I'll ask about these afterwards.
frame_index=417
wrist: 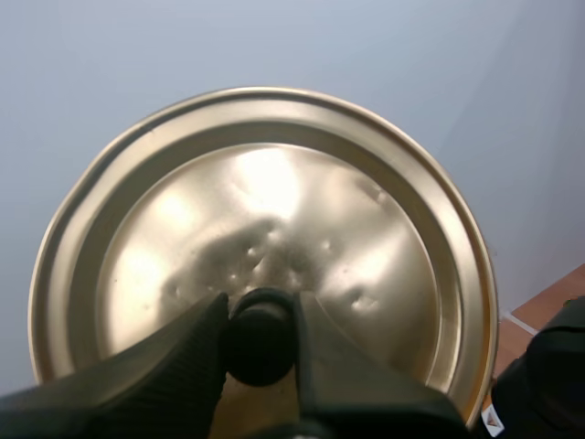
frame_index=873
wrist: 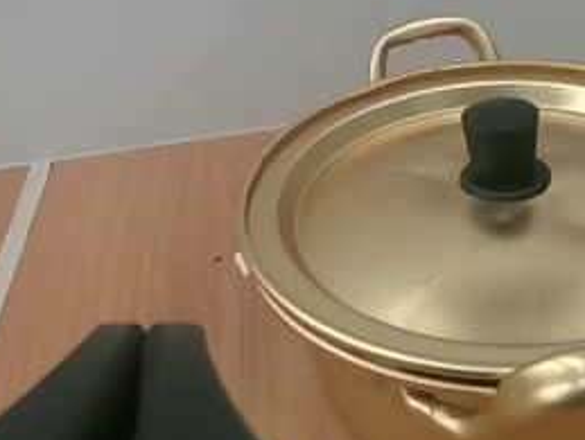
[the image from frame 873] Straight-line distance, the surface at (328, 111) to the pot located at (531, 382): 16.8 cm.
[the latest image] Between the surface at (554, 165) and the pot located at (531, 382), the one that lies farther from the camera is the surface at (554, 165).
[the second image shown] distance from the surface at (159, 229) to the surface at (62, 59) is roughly 11.6 cm
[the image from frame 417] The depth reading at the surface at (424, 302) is 14.5 cm.
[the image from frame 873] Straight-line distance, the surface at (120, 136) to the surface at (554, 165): 28.0 cm.
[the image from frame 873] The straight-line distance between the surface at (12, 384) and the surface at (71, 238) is 10.2 cm.
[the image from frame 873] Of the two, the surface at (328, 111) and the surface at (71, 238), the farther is the surface at (71, 238).
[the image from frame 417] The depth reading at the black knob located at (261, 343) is 10.9 cm.
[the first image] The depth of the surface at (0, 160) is 32.7 cm.
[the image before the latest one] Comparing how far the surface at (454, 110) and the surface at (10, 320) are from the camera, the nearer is the surface at (10, 320).
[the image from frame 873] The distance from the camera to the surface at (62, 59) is 46.7 cm.
